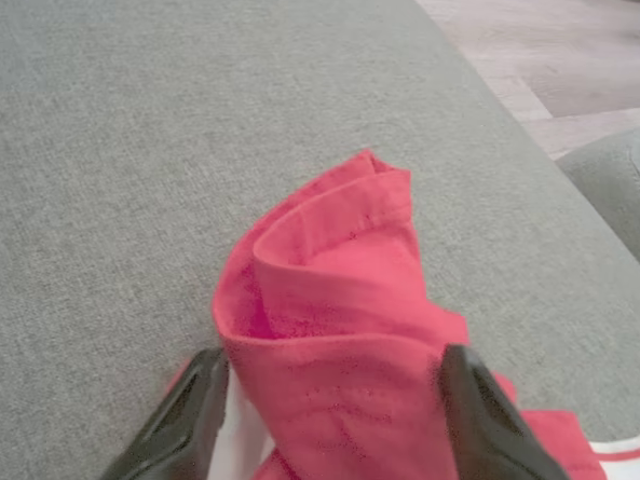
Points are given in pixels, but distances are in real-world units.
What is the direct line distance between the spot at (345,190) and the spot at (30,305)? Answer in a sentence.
The distance is about 101 millimetres.
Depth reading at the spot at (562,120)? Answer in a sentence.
Its depth is about 1161 millimetres.
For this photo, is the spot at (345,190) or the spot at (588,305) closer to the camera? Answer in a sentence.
The spot at (345,190) is nearer.
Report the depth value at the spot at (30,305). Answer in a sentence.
Its depth is about 160 millimetres.
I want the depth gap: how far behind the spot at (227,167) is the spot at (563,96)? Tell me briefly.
Close to 1003 millimetres.
